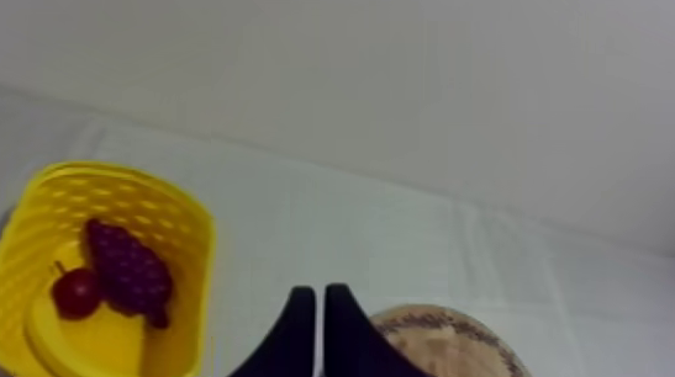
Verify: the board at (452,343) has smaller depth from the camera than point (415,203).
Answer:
yes
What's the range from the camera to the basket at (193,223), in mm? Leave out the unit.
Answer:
466
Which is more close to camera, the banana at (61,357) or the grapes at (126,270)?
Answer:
banana
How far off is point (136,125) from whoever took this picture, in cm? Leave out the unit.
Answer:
65.0
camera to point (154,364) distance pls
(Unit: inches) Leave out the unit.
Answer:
16.2
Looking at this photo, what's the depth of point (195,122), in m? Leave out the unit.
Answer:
0.669
